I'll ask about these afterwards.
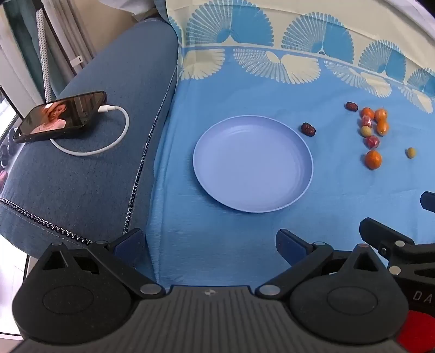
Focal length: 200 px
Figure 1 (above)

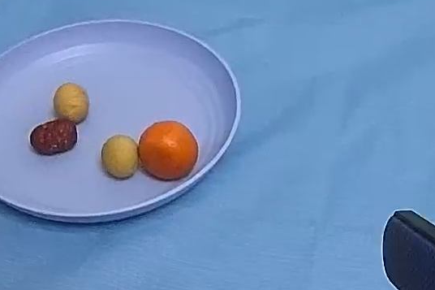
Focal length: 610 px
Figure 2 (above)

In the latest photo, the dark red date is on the left.
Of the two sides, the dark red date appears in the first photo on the right.
